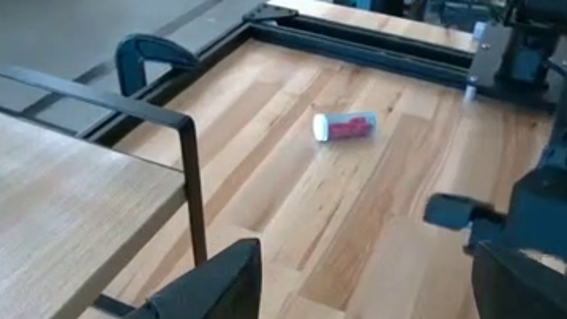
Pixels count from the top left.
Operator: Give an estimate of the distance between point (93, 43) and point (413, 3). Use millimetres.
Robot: Just about 1529 millimetres.
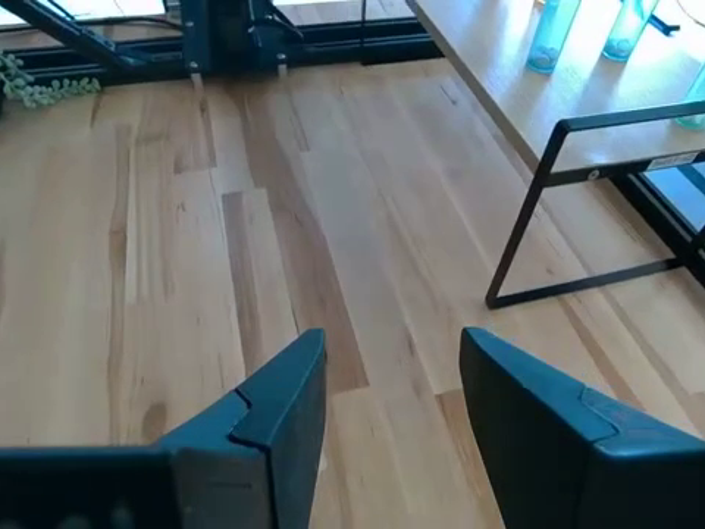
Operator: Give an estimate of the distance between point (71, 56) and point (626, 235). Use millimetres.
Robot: Just about 656 millimetres.
